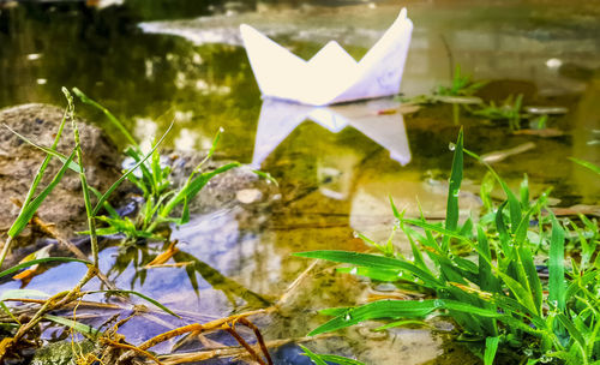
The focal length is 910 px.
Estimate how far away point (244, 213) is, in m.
0.707
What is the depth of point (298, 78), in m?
0.932
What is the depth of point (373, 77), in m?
0.934
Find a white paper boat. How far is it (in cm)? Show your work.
Pixel: (329, 67)
Edge pixels: (255, 72), (403, 64)
Size in pixels = sqrt((403 - 255)^2 + (72 - 64)^2) = 148 px
Actual size ≈ 15.2 cm
Distance from the camera = focal length * actual size / size in pixels = 910 * 15.2 / 148 = 93.5 cm
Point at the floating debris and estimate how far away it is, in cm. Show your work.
Pixel: (507, 153)
Edge pixels: (483, 160), (534, 144)
Size in pixels = sqrt((534 - 483)^2 + (160 - 144)^2) = 53 px
Actual size ≈ 4.6 cm
Distance from the camera = focal length * actual size / size in pixels = 910 * 4.6 / 53 = 79.0 cm
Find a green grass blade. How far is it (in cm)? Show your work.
Pixel: (372, 263)
Edge pixels: (293, 253), (441, 282)
Size in pixels = sqrt((441 - 293)^2 + (282 - 253)^2) = 151 px
Actual size ≈ 9.0 cm
Distance from the camera = focal length * actual size / size in pixels = 910 * 9.0 / 151 = 54.2 cm
